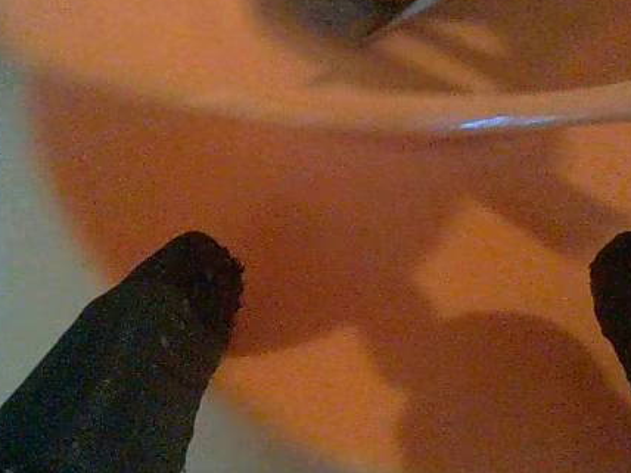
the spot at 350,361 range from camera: 10.0 centimeters.
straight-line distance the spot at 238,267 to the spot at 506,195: 5.8 centimeters.
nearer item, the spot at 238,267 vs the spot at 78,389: The spot at 78,389.
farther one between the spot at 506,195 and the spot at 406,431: The spot at 506,195.
